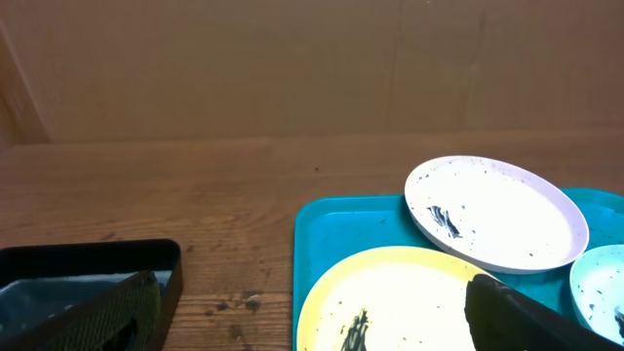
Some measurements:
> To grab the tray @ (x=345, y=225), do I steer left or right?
Right, as far as I can tell.
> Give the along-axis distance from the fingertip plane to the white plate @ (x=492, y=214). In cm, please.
Close to 24.4 centimeters.
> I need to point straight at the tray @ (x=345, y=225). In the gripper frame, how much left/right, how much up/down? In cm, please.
Shift 3.8 centimeters right and 14.4 centimeters down.
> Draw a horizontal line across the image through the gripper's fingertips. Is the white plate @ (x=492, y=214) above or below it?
The white plate @ (x=492, y=214) appears above the gripper's fingertips in the image.
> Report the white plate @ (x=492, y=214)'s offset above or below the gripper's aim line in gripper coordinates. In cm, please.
Go 13.1 centimeters down.
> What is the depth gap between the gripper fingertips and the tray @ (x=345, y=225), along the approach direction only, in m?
About 0.240 meters, forward only.
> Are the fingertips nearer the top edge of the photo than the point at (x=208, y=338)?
Yes.
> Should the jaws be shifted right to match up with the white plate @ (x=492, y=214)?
yes
